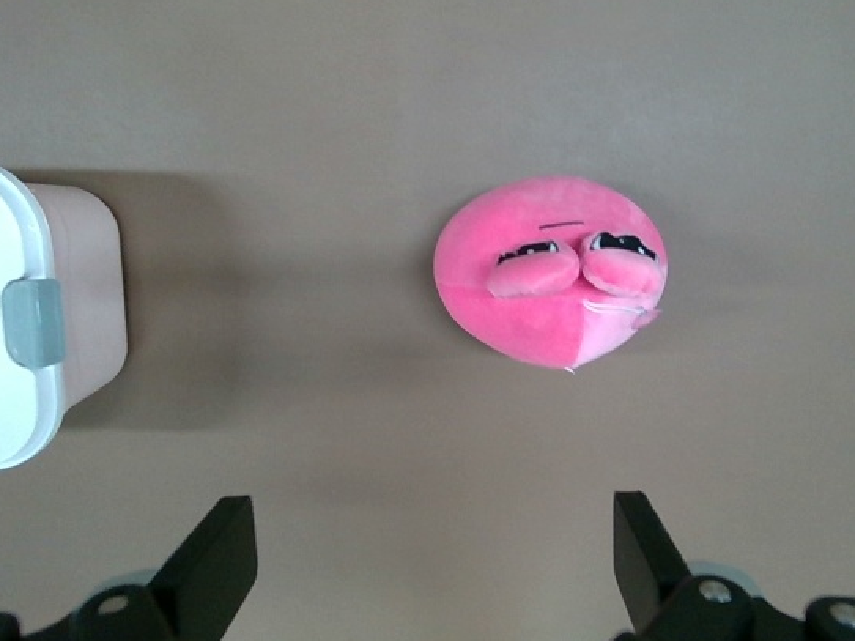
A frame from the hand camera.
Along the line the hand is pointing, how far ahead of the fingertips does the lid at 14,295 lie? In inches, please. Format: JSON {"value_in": 11.0}
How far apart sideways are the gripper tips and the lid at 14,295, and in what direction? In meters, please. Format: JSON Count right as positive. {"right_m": -0.319}
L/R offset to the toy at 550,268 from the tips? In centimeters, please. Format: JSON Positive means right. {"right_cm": 6.1}
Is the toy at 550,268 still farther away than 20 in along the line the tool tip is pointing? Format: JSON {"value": false}
